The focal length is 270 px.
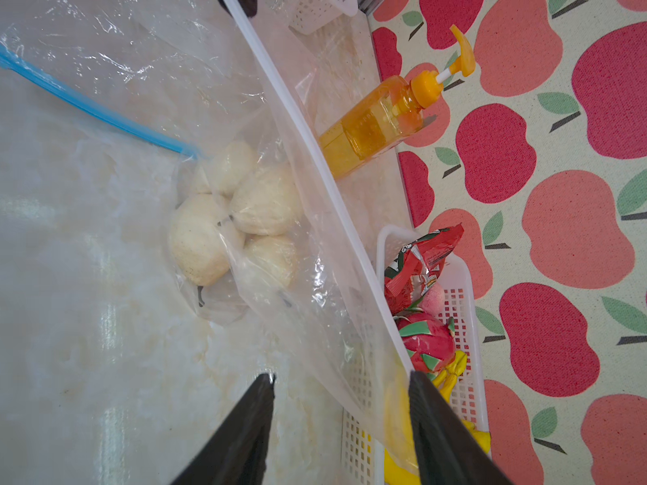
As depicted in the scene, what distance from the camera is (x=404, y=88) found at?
31.7 cm

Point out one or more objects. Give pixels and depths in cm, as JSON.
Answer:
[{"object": "blue strip", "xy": [87, 104], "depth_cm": 28.3}, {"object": "pears", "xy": [199, 239], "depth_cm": 26.3}]

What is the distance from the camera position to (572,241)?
0.45 m

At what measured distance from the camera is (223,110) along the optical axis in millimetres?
385

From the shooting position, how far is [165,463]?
0.27 meters

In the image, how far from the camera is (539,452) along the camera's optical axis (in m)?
0.50

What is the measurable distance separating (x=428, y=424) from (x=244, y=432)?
52 millimetres

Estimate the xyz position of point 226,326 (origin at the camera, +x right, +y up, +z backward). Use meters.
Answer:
(-0.113, -0.091, -0.329)

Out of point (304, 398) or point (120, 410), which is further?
point (304, 398)

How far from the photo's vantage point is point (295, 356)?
14.77 inches

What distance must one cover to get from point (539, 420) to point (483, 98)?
0.60 meters

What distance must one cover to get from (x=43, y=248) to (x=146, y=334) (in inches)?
4.34

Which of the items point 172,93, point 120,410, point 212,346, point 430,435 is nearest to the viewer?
point 430,435

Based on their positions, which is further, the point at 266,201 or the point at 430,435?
the point at 266,201

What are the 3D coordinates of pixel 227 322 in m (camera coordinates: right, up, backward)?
(-0.112, -0.087, -0.330)

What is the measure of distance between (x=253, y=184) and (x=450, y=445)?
248 millimetres

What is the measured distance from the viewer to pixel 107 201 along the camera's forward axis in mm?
284

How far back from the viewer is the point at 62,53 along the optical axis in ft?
0.94
